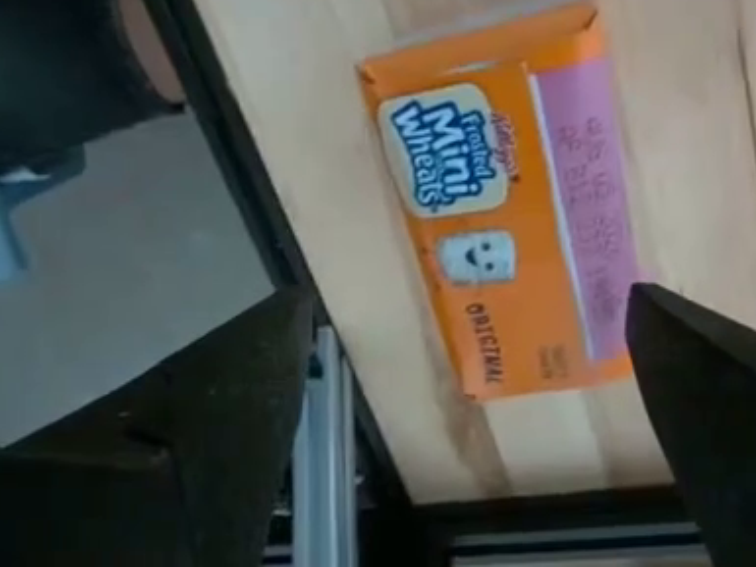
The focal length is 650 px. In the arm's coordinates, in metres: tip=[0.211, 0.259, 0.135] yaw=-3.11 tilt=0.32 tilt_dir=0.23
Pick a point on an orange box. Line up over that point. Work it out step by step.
Orange box: pixel (491, 99)
Going straight down, the gripper lands at: (501, 283)
Gap right in the picture ≈ -0.004 m
Gap up in the picture ≈ 0.034 m
Picture right, in the arm's axes = (cos(yaw), sin(yaw)) = (cos(-3.11), sin(-3.11)) = (-1.000, -0.032)
Picture up, in the arm's axes = (-sin(yaw), cos(yaw)) = (0.032, -1.000)
Move = gap right × picture right + gap up × picture up = -0.004 × (-1.000, -0.032) + 0.034 × (0.032, -1.000) = (0.005, -0.034) m
New position = tip + move = (0.211, 0.259) + (0.005, -0.034) = (0.216, 0.225) m
Length of the move = √(0.005² + (-0.034)²) = 0.034 m
Lined up already (within 0.02 m)? 0.034 ≥ 0.02, so no
